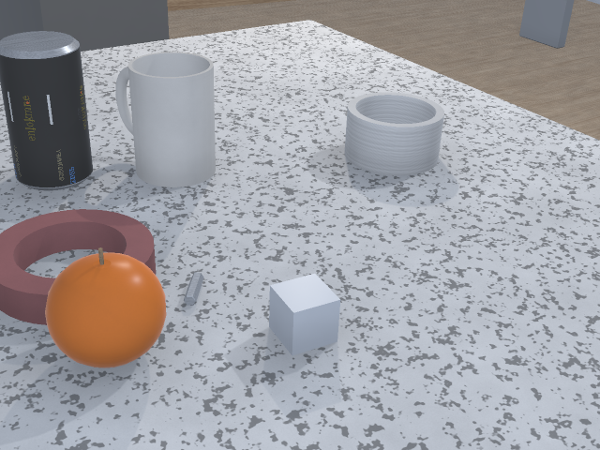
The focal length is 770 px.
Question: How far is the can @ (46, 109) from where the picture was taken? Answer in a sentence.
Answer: The can @ (46, 109) appears at a camera distance of 24.5 inches.

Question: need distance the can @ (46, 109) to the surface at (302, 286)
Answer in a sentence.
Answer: distance from the can @ (46, 109) to the surface at (302, 286) is roughly 11.0 inches

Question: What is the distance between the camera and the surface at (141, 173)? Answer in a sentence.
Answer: In this image, the depth of the surface at (141, 173) is roughly 26.9 inches.

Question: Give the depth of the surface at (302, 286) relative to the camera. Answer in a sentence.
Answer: In this image, the depth of the surface at (302, 286) is roughly 19.2 inches.

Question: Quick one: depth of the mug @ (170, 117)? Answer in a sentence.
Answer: The depth of the mug @ (170, 117) is 25.3 inches.

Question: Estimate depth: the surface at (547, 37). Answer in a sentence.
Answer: From the lens, the surface at (547, 37) is about 133.5 inches away.

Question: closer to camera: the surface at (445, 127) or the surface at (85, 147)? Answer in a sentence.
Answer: Of the surface at (445, 127) and the surface at (85, 147), nearest the camera position is the surface at (85, 147).

